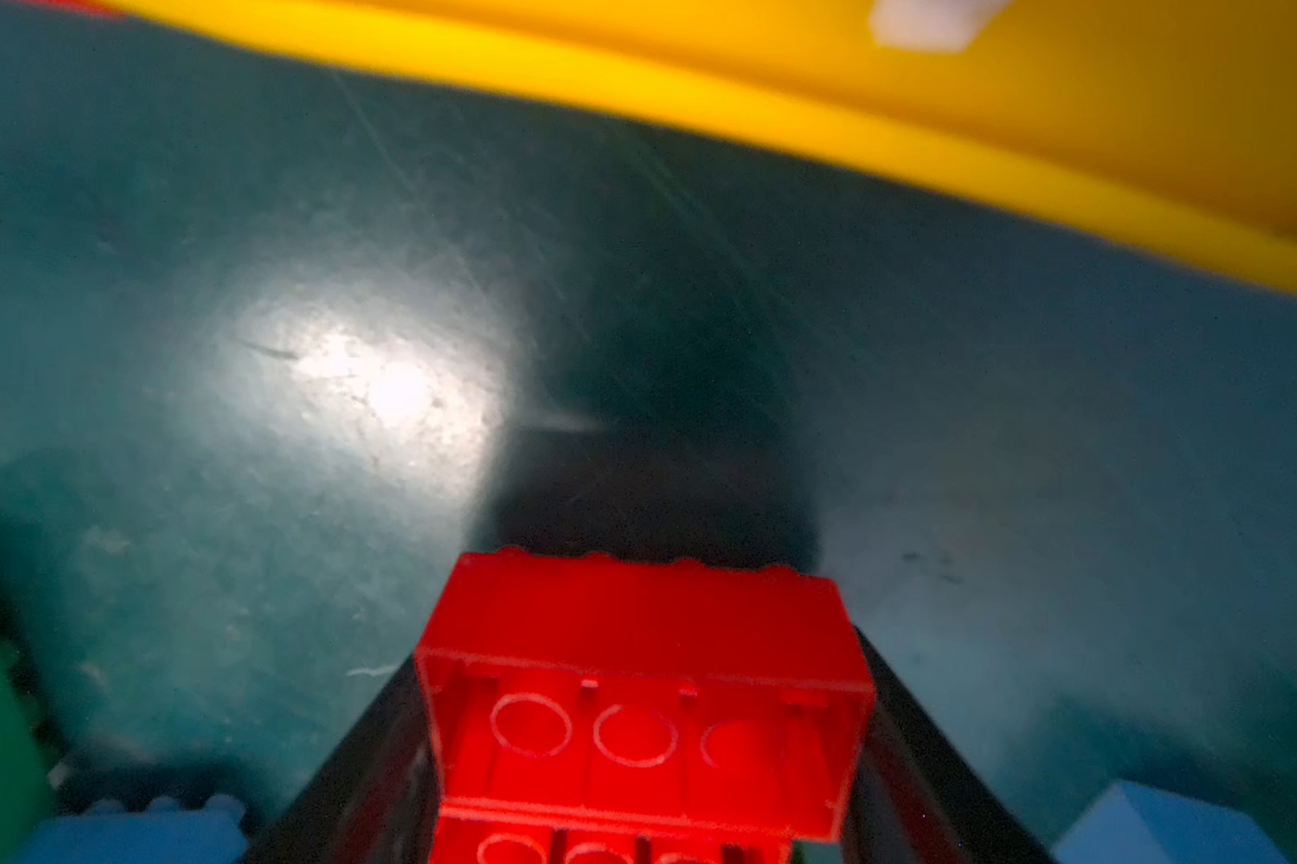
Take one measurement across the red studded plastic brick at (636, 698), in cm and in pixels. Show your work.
True size ≈ 6.2 cm
Edges: (422, 684), (867, 714)
Size in the image = √((867 − 422)² + (714 − 684)²) = 446 px
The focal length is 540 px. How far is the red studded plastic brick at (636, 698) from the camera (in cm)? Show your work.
Distance from the camera = focal length × true size / size in the image = 540 × 6.2 / 446 = 7.5 cm
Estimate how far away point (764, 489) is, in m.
0.09
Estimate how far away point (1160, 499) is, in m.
0.09
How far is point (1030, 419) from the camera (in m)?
0.09
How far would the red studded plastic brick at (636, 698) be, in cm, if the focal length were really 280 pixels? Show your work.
Distance from the camera = focal length × true size / size in the image = 280 × 6.2 / 446 = 3.9 cm
